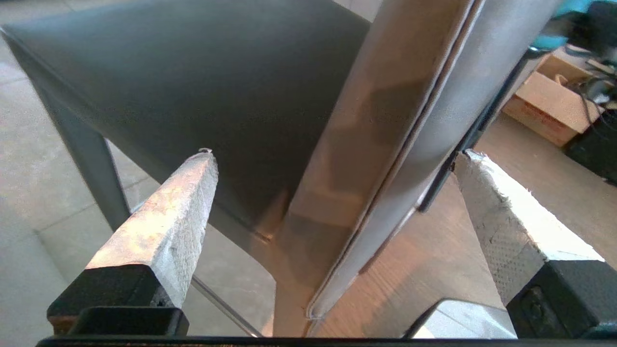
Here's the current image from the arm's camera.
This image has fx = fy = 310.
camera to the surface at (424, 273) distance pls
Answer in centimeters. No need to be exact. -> 90 centimeters.
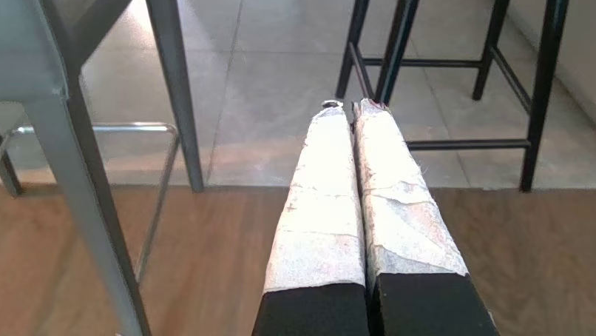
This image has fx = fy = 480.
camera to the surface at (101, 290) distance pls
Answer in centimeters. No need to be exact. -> 89 centimeters.
